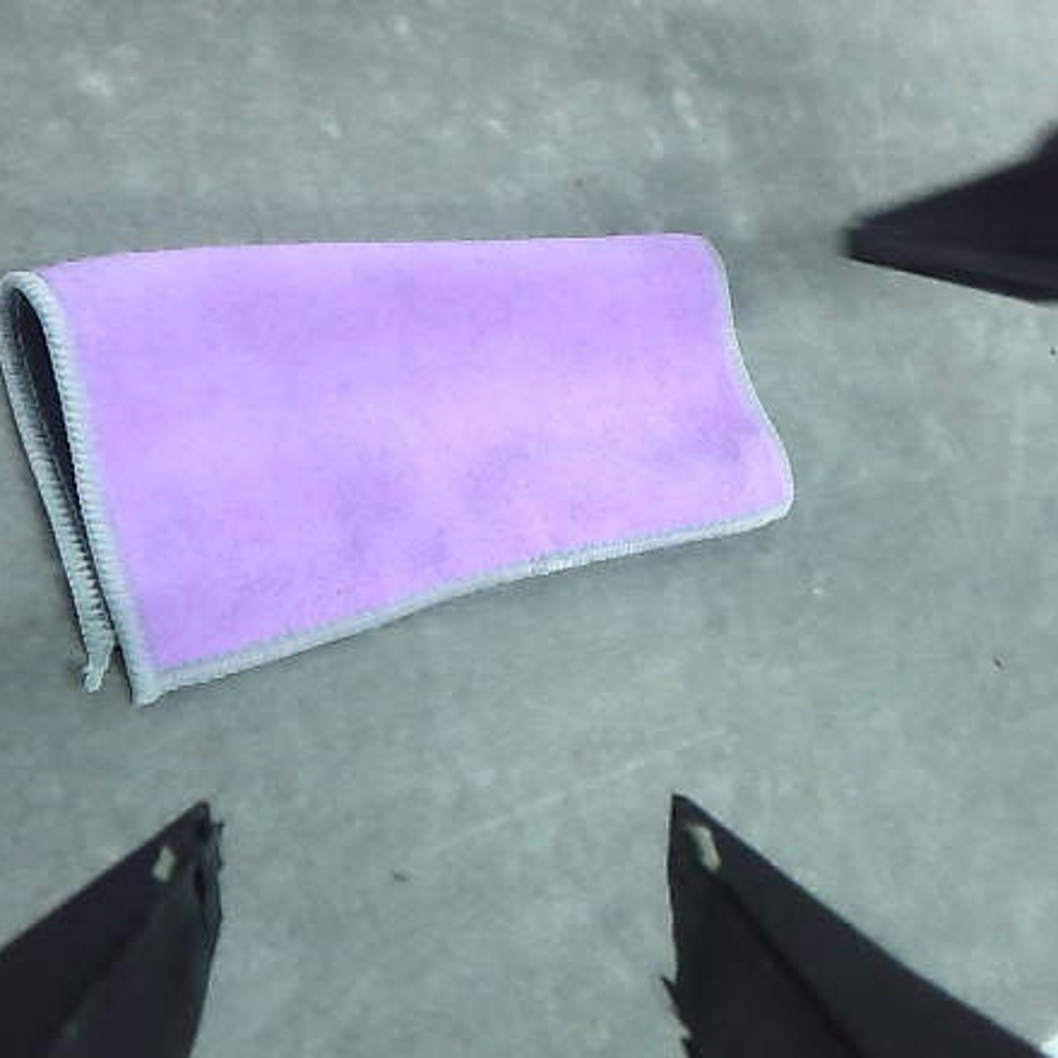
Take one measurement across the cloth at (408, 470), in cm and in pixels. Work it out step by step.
Physical span: about 11.3 cm
Edges: (348, 244), (442, 597)
Span in pixels = sqrt((442 - 348)^2 + (597 - 244)^2) = 365 px
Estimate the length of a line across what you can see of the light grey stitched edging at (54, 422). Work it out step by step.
Physical span: about 9.6 cm
Edges: (15, 272), (113, 646)
Span in pixels = sqrt((113 - 15)^2 + (646 - 272)^2) = 387 px
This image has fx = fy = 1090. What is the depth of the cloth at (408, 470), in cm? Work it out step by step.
Depth = focal length * physical span / span in pixels = 1090 * 11.3 / 365 = 33.7 cm
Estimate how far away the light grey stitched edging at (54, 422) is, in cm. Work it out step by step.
Depth = focal length * physical span / span in pixels = 1090 * 9.6 / 387 = 27.0 cm
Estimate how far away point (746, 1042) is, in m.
0.10
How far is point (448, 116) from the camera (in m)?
0.40
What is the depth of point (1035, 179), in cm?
32.7
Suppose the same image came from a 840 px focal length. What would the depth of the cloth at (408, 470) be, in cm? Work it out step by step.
Depth = focal length * physical span / span in pixels = 840 * 11.3 / 365 = 26.0 cm
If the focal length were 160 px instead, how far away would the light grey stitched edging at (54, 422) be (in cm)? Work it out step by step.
Depth = focal length * physical span / span in pixels = 160 * 9.6 / 387 = 4.0 cm
